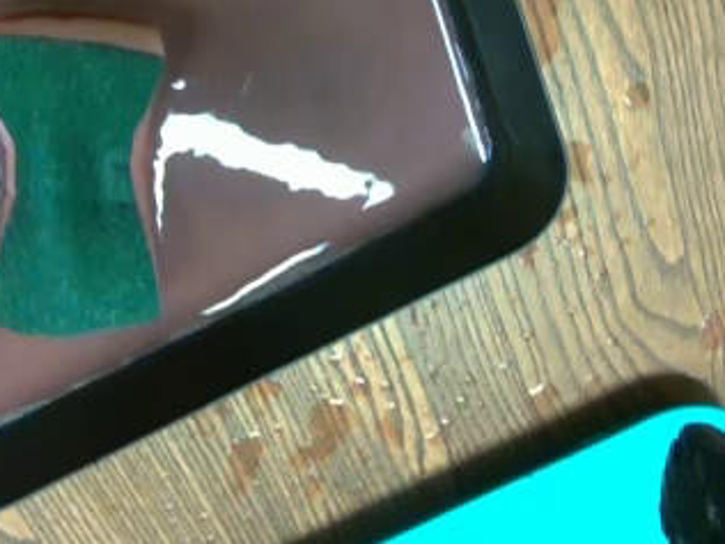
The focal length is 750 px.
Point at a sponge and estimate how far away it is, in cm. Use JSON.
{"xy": [65, 67], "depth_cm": 20.1}
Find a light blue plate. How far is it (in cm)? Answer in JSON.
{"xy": [556, 542], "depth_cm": 33.5}
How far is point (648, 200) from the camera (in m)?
0.29
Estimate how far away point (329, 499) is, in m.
0.31
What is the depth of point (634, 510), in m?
0.34
